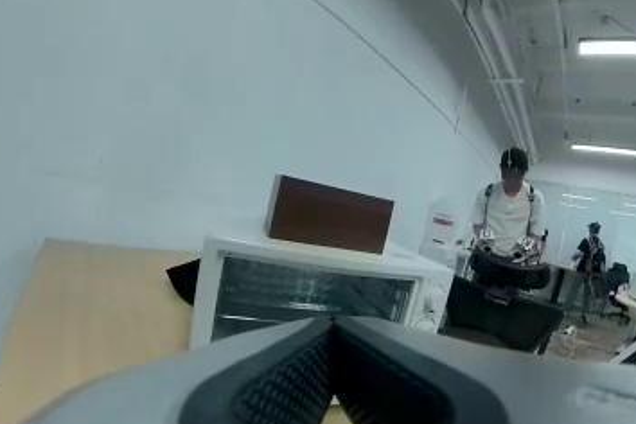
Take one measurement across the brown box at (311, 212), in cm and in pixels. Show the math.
Real size ≈ 20.2 cm
Edges: (269, 204), (387, 228)
Size in the image = sqrt((387 - 269)^2 + (228 - 204)^2) = 120 px
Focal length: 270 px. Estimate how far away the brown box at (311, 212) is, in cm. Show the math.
Depth = focal length * real size / size in the image = 270 * 20.2 / 120 = 45.5 cm
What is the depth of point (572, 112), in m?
3.71
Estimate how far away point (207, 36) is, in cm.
100.3
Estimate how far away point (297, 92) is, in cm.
135.8
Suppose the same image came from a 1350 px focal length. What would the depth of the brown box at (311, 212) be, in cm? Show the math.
Depth = focal length * real size / size in the image = 1350 * 20.2 / 120 = 227.2 cm
